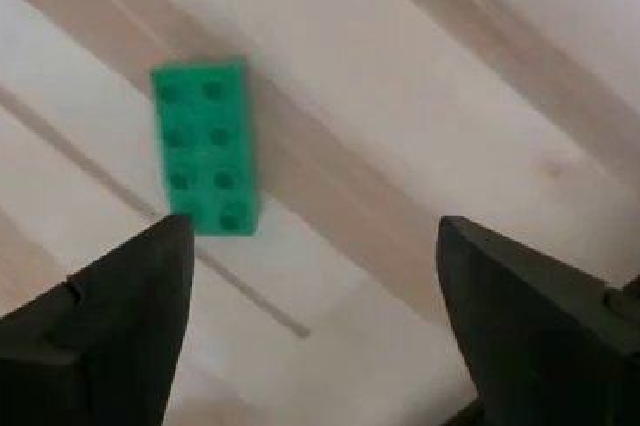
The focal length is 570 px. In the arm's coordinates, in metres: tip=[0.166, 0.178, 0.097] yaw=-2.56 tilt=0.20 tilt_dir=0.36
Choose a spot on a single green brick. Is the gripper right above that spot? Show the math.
Single green brick: at (208, 151)
Where the gripper would land: (352, 101)
Gap right in the picture ≈ -0.050 m
Gap up in the picture ≈ -0.015 m
Picture right, in the arm's axes = (cos(yaw), sin(yaw)) = (cos(-2.56), sin(-2.56)) = (-0.836, -0.549)
Picture up, in the arm's axes = (-sin(yaw), cos(yaw)) = (0.549, -0.836)
Move = gap right · picture right + gap up · picture up = -0.050 · (-0.836, -0.549) + (-0.015) · (0.549, -0.836) = (0.034, 0.040) m
Goal = tip + move = (0.166, 0.178) + (0.034, 0.040) = (0.200, 0.218) m
Distance to move = √(0.034² + 0.040²) = 0.052 m
Lined up (within 0.02 m)? 0.052 ≥ 0.02, so no
